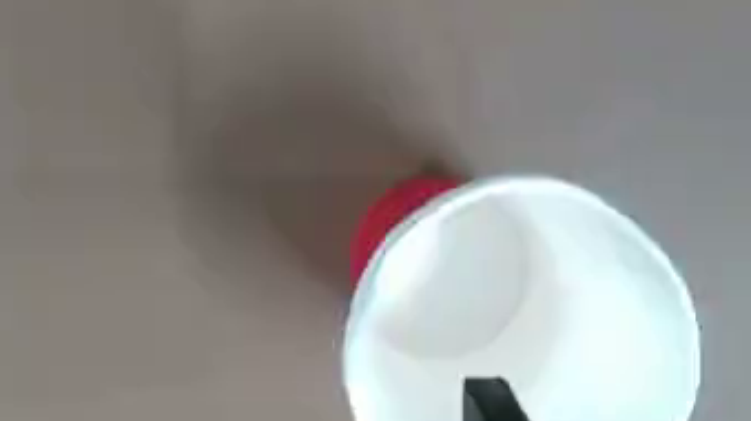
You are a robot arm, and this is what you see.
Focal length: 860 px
The red cup at (521, 342): how far in front of the fingers, along the direction the hand points? (Unit: m) Roughly is fine.

0.09

In this picture, the red cup at (521, 342) is left of the gripper or right?

right

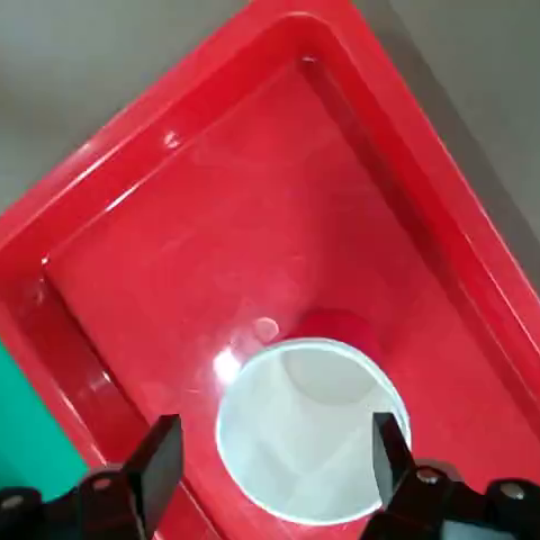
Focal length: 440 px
The red cup: how far in front of the fingers, along the direction the hand points? (Unit: m) Roughly is fine.

0.06

In this picture, the red cup is left of the gripper or right?

right

